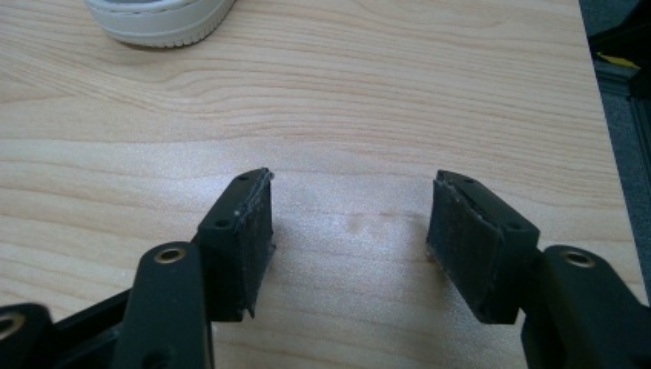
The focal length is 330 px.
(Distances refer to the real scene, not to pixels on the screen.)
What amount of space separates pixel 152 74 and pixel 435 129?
12.1 cm

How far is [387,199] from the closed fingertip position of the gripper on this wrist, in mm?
13

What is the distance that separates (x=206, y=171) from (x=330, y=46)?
3.20 inches

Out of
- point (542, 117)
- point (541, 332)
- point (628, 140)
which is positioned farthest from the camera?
point (628, 140)

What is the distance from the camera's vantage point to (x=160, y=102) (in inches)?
5.35

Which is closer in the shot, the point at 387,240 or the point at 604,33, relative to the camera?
the point at 387,240

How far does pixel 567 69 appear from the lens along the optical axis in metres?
0.147

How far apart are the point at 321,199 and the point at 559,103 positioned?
0.355 feet

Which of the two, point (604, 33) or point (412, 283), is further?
point (604, 33)

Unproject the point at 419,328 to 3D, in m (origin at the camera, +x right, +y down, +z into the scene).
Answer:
(0.027, 0.041, 0.095)

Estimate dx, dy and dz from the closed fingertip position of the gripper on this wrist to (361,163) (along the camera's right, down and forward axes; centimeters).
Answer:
(0.5, -1.4, 1.0)

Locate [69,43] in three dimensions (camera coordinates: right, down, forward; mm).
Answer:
(-118, -65, 153)

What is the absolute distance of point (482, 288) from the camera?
0.229ft

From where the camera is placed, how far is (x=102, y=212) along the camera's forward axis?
0.366 feet

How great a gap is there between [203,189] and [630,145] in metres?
0.883

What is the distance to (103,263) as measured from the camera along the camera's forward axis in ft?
0.338

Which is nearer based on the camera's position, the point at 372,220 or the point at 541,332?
the point at 541,332

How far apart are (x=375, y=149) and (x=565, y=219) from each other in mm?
68

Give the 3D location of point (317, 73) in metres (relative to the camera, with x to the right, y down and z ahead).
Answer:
(-0.003, -0.048, 0.145)

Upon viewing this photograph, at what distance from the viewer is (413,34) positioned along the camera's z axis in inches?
6.22

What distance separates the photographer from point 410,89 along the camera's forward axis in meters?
0.140

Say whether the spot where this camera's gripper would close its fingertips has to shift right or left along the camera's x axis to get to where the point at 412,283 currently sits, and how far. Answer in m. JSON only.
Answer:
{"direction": "right", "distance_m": 0.018}

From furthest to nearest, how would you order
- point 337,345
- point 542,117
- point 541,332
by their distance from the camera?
1. point 542,117
2. point 337,345
3. point 541,332

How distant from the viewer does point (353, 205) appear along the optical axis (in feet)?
0.373

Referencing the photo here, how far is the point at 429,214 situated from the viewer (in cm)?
11.3

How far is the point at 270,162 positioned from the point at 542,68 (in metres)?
0.127

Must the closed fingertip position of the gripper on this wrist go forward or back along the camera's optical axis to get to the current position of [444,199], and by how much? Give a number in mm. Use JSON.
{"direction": "back", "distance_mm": 26}
